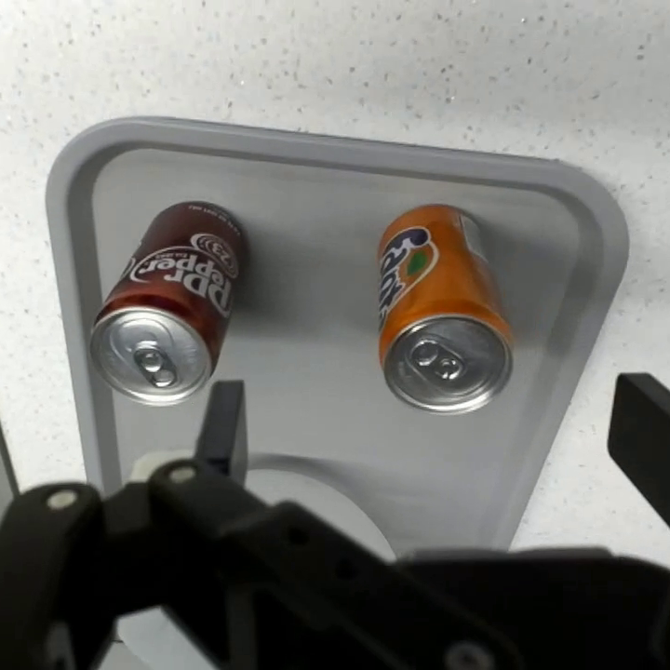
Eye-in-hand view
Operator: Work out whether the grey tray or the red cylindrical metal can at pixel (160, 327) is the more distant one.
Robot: Of the pair the grey tray and the red cylindrical metal can at pixel (160, 327), the one farther out is the grey tray.
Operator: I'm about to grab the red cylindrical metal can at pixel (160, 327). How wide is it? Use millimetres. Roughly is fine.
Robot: For the red cylindrical metal can at pixel (160, 327), the width is 52 millimeters.
